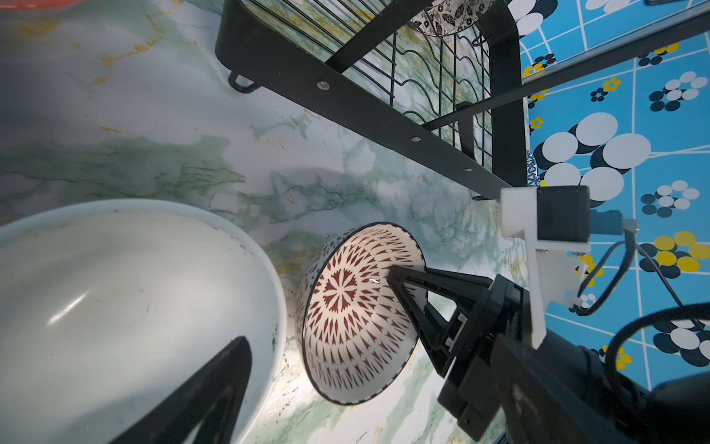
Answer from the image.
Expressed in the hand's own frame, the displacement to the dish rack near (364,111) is 0.1 cm left, 6.5 cm up and 13.5 cm forward.
